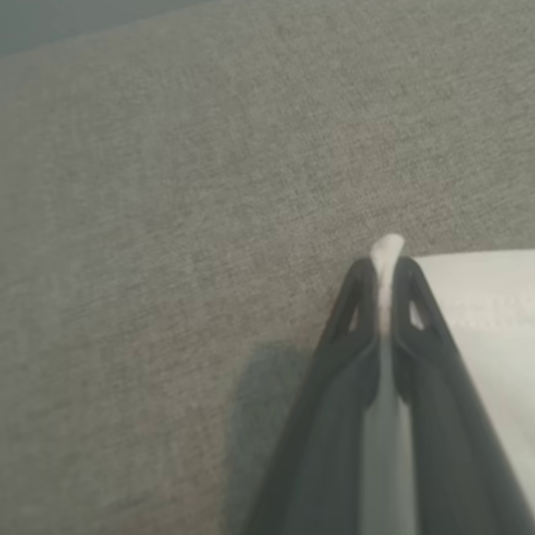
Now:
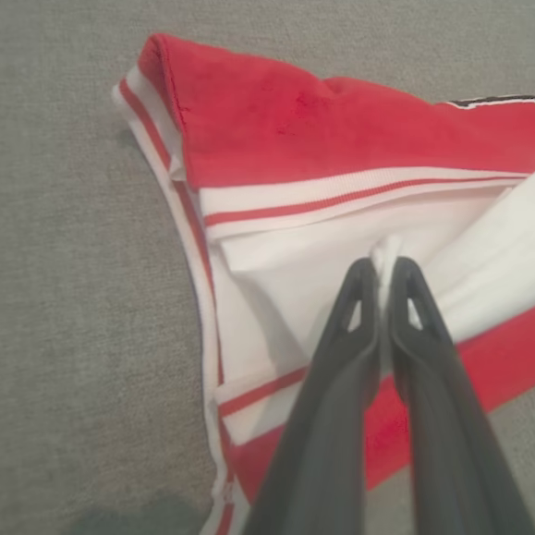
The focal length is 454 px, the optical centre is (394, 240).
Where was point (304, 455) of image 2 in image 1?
on the gripper
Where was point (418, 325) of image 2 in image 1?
on the gripper
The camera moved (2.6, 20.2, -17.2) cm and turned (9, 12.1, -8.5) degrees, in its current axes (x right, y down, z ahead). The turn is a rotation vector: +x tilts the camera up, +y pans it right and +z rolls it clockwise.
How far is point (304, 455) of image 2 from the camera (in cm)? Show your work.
In image 1: it moves with the camera, so can't triangulate
Estimated depth ~ 6.1 cm
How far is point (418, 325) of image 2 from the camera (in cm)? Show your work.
In image 1: it moves with the camera, so can't triangulate
Estimated depth ~ 8.7 cm
